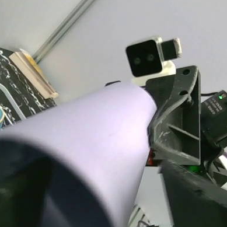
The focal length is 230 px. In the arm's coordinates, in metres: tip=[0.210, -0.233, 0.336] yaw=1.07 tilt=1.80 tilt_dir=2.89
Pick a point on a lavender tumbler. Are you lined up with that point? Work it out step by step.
Lavender tumbler: at (91, 139)
Spot straight below the gripper: (105, 164)
Gap right in the image ~ -0.030 m
Gap up in the image ~ -0.027 m (measured in the arm's xy plane; from this camera angle, the point appears above the landing spot)
Image right, in the arm's axes = (cos(yaw), sin(yaw)) = (cos(1.07), sin(1.07)) = (0.480, 0.877)
Image up, in the arm's axes = (-sin(yaw), cos(yaw)) = (-0.877, 0.480)
Move = gap right * image right + gap up * image up = -0.030 * (0.480, 0.877) + (-0.027) * (-0.877, 0.480) = (0.009, -0.039) m
Goal = tip + move = (0.210, -0.233) + (0.009, -0.039) = (0.219, -0.272) m
Distance to move = sqrt(0.009**2 + (-0.039)**2) = 0.040 m
Lined up (within 0.02 m)? 0.040 >= 0.02, so no
